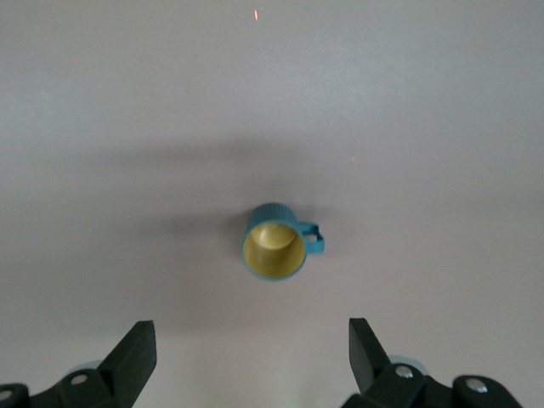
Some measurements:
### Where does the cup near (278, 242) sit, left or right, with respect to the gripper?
right

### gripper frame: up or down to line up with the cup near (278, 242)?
down

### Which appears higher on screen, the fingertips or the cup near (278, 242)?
the cup near (278, 242)

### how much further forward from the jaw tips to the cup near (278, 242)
approximately 13.3 inches

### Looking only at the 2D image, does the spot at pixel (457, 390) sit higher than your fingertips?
no

